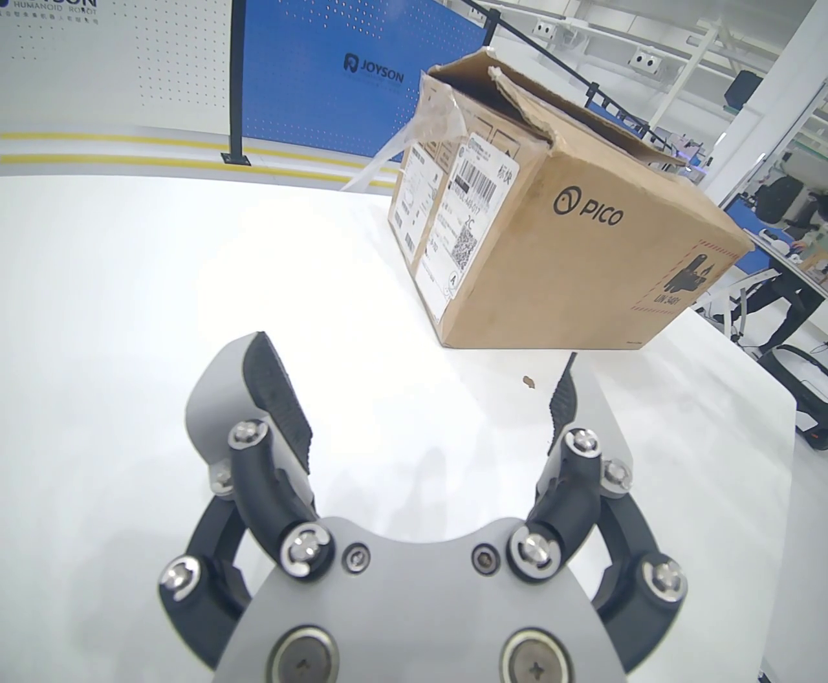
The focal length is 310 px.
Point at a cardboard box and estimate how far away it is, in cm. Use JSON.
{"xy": [539, 231], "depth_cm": 21.3}
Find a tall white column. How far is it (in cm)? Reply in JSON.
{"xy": [731, 160], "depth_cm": 379.0}
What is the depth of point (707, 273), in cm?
30.8
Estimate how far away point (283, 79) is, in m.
1.575
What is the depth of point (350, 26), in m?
1.561
